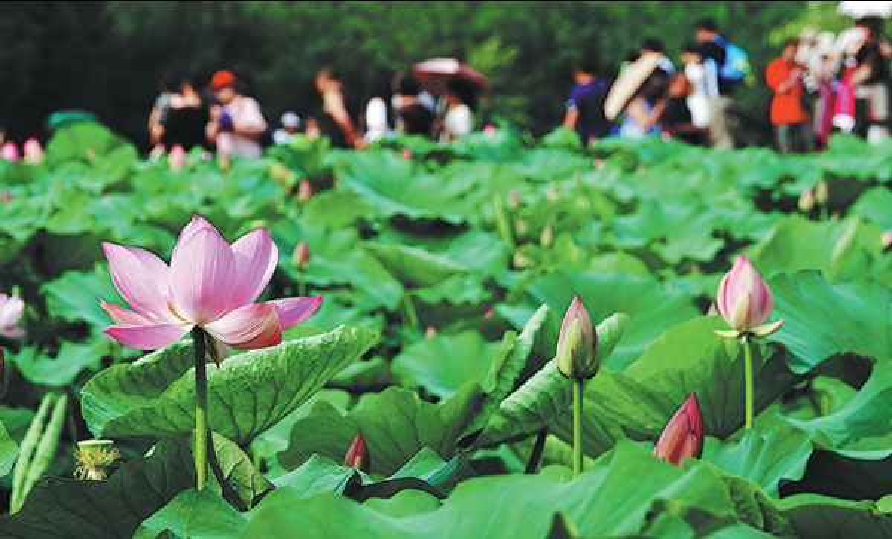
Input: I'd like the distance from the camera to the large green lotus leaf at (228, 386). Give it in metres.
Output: 1.91 m.
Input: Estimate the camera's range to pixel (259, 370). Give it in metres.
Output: 1.90 m.
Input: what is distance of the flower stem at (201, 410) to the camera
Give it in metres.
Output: 1.68 m.
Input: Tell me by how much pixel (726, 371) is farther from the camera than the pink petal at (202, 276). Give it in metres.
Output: 0.64 m.
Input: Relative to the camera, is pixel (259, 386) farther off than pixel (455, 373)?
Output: Nope.
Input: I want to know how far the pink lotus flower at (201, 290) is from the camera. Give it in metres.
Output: 1.67 m.
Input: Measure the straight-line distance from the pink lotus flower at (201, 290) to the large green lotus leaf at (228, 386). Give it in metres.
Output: 0.27 m.
